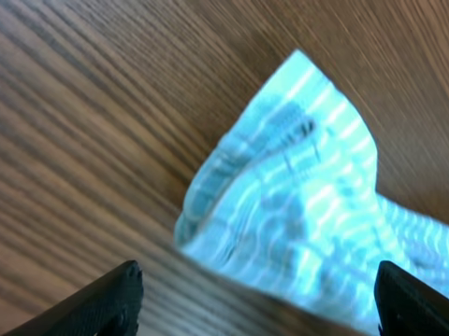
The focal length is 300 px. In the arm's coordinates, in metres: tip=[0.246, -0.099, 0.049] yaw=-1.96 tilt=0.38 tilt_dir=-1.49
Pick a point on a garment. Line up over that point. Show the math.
Garment: pixel (289, 225)
Where the gripper would land: (230, 225)
Offset right in the picture ≈ 0.029 m
Offset up in the picture ≈ -0.005 m
Picture right, in the arm's axes = (cos(yaw), sin(yaw)) = (cos(-1.96), sin(-1.96)) = (-0.379, -0.925)
Picture up, in the arm's axes = (-sin(yaw), cos(yaw)) = (0.925, -0.379)
Move = offset right · picture right + offset up · picture up = 0.029 · (-0.379, -0.925) + (-0.005) · (0.925, -0.379) = (-0.016, -0.025) m
New position = tip + move = (0.246, -0.099) + (-0.016, -0.025) = (0.230, -0.124) m
Length of the move = √((-0.016)² + (-0.025)²) = 0.030 m
Already lined up (within 0.02 m)? 0.030 ≥ 0.02, so no
